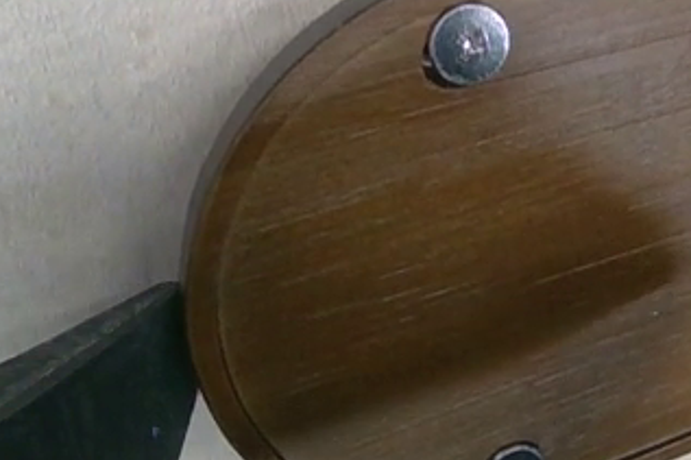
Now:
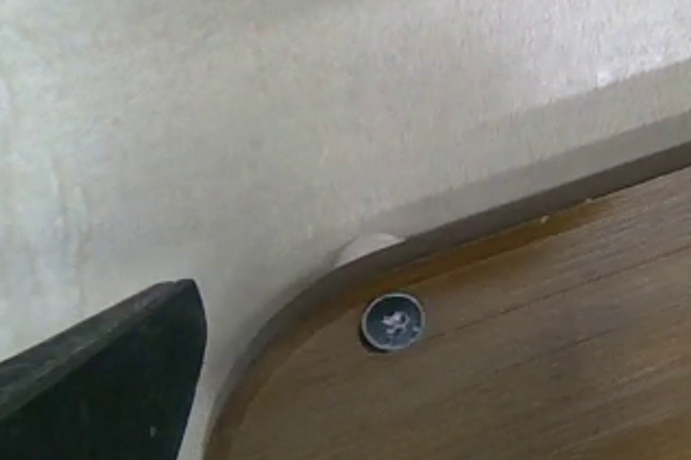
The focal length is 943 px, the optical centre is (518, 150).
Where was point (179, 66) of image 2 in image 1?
out of view
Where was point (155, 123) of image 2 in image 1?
[2, 4]
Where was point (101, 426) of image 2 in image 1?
on the gripper
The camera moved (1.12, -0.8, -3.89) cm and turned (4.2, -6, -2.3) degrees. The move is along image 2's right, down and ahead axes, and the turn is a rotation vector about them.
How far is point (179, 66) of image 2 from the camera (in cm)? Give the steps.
In image 1: out of view, so can't triangulate
Estimated depth: about 17.7 cm
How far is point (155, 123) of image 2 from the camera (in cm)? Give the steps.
In image 1: (2, 4)
Lens distortion: small
With the camera's turn undone = (2, 4) rotated by (-4.2, 6, 2.3) degrees = (132, 62)
Parallax in y = 62 - 123 = -61 px
Pixels from centre = 62 - 150 = -88 px
Depth = (focal length * move down - pixels from centre * move ahead) / parallax = (943 * (-0.8) - (-88) * (-3.89)) / (-61) = (-754.4 - 342.32) / (-61) = -1096.72 / (-61) = 18.0 cm
